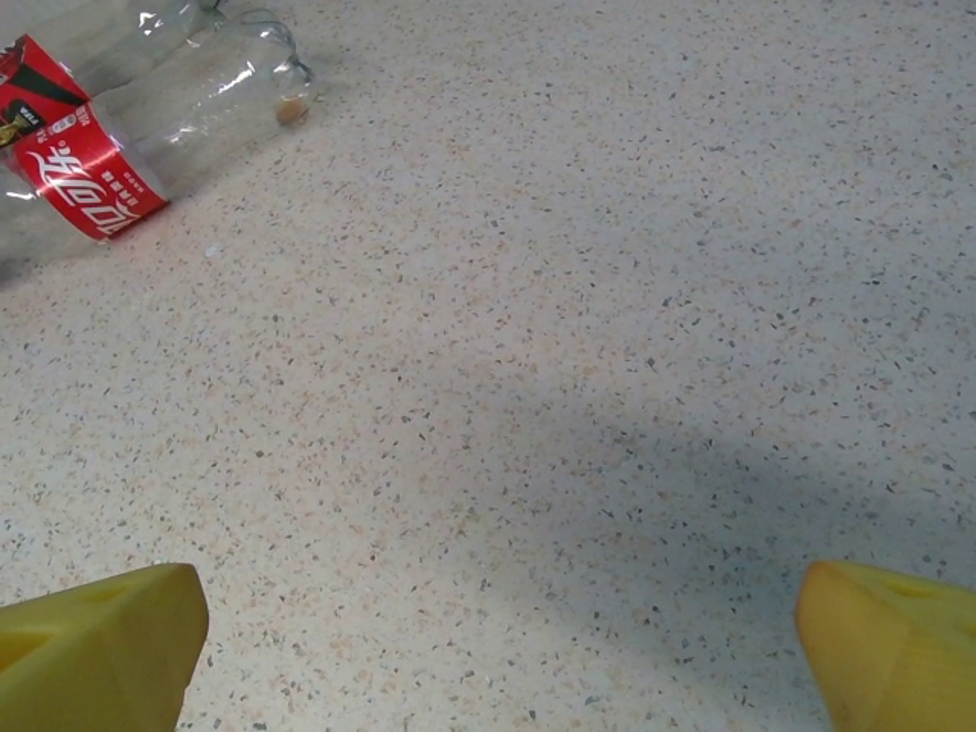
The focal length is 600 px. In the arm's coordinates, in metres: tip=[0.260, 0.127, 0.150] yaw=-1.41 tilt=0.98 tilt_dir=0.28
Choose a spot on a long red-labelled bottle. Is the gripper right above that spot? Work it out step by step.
Long red-labelled bottle: pixel (110, 163)
Where the gripper would land: (568, 655)
Error right in the picture ≈ -0.227 m
Error up in the picture ≈ 0.243 m
Picture right, in the arm's axes = (cos(yaw), sin(yaw)) = (cos(-1.41), sin(-1.41)) = (0.160, -0.987)
Picture up, in the arm's axes = (-sin(yaw), cos(yaw)) = (0.987, 0.160)
Move = error right * picture right + error up * picture up = -0.227 * (0.160, -0.987) + 0.243 * (0.987, 0.160) = (0.204, 0.263) m
New position = tip + move = (0.260, 0.127) + (0.204, 0.263) = (0.464, 0.390) m
Length of the move = sqrt(0.204^2 + 0.263^2) = 0.333 m
Lined up (within 0.02 m)? 0.333 >= 0.02, so no
